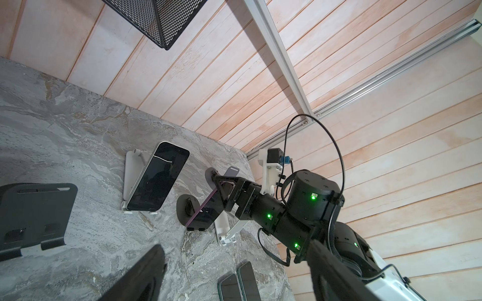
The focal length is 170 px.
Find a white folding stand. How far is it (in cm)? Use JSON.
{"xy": [138, 157], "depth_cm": 39.0}
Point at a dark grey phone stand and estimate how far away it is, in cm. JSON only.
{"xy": [36, 206], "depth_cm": 19.3}
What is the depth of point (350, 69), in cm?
62.5
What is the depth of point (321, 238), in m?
0.258
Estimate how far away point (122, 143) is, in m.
0.385
